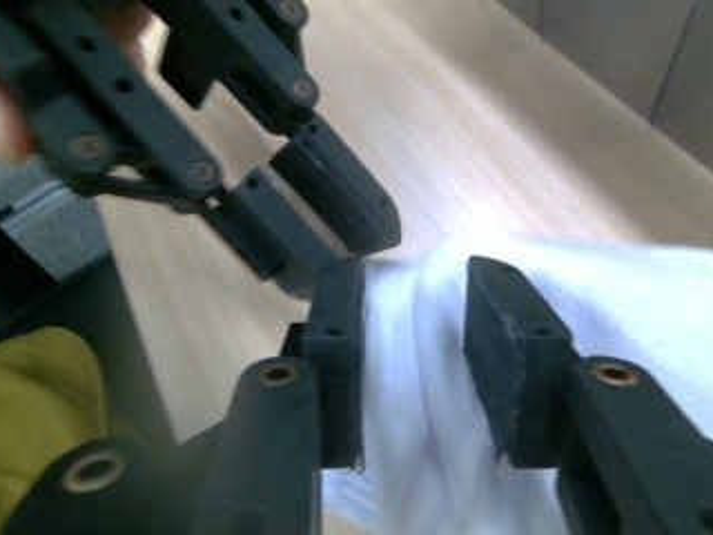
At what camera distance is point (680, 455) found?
0.050 metres

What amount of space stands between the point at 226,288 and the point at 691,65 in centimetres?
16.0

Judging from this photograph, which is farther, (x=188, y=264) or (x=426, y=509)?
(x=188, y=264)

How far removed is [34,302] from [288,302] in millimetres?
321

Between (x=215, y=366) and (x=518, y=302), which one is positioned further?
(x=215, y=366)

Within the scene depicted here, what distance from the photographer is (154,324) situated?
0.576 ft

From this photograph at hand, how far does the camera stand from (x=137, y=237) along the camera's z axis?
0.196m

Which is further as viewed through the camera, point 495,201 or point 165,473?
point 495,201

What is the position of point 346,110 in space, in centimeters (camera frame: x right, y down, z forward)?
(-0.4, -6.5, 20.0)

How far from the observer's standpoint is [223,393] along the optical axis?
0.514 ft

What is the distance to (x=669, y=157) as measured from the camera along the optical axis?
15.4cm

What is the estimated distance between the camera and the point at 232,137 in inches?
8.22

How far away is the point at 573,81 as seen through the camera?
17.7 cm

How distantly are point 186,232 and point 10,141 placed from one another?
9.5 centimetres

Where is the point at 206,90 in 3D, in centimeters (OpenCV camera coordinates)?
(-4.5, -5.3, 14.5)

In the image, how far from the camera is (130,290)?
185mm
